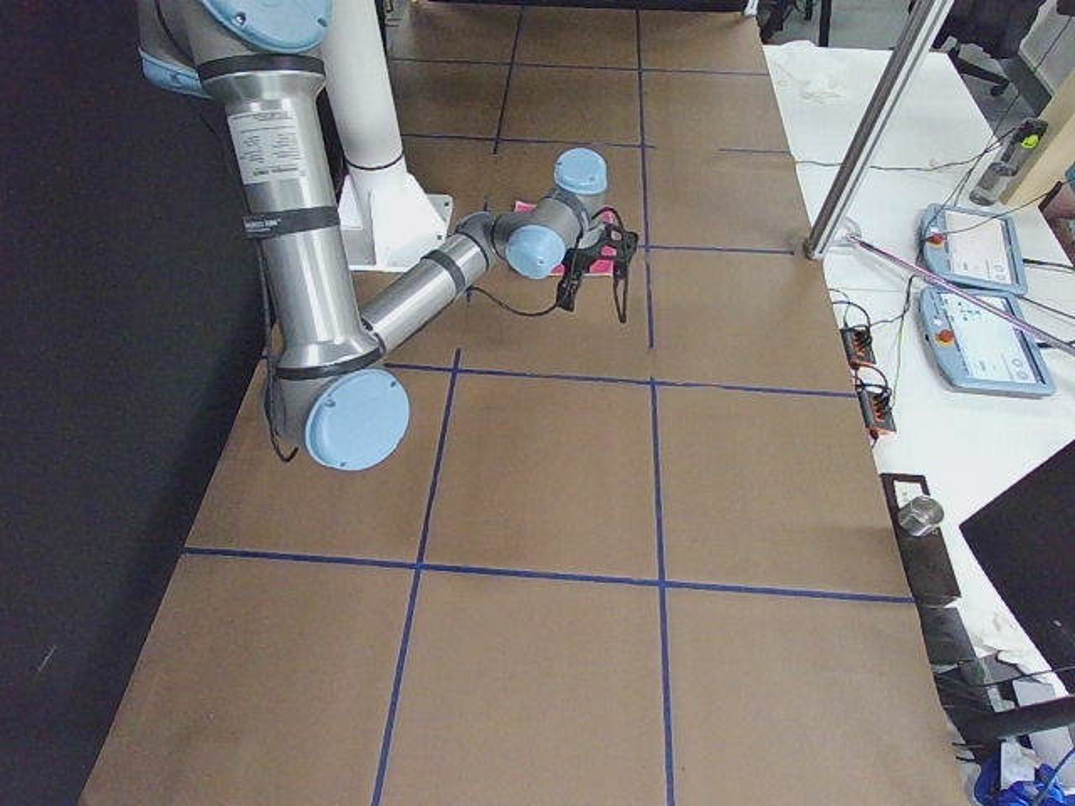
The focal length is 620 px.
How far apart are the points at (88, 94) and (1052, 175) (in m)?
2.125
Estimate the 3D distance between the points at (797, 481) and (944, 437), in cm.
42.6
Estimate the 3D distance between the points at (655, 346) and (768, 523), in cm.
42.1
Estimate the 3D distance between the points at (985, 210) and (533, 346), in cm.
136.3
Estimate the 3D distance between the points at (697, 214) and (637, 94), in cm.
55.8
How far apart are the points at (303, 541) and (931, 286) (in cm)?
151.6
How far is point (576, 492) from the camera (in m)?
1.101
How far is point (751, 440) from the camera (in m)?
1.165
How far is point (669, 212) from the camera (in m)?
1.540
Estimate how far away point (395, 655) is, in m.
0.945
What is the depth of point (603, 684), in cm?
92.1
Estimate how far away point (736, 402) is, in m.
1.217
